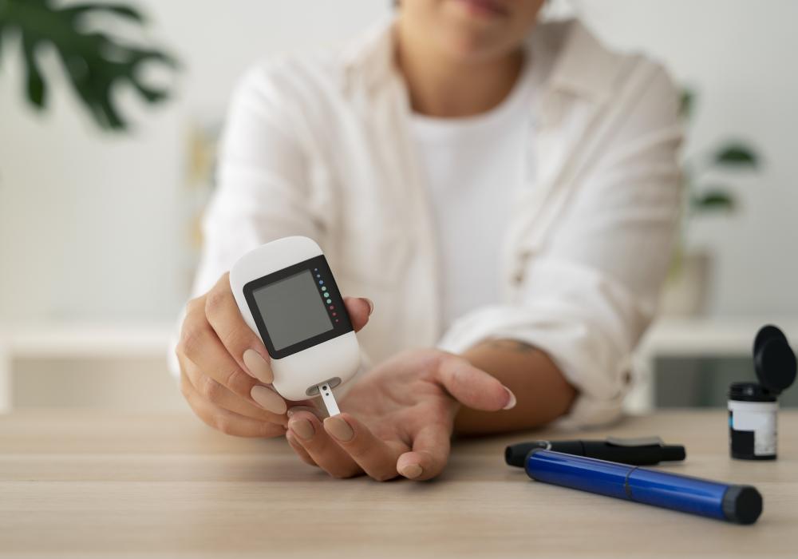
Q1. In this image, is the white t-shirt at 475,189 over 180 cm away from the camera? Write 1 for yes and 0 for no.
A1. 0

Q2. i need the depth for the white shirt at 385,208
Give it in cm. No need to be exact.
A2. 122 cm

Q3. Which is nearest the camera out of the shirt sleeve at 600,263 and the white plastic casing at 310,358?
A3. the white plastic casing

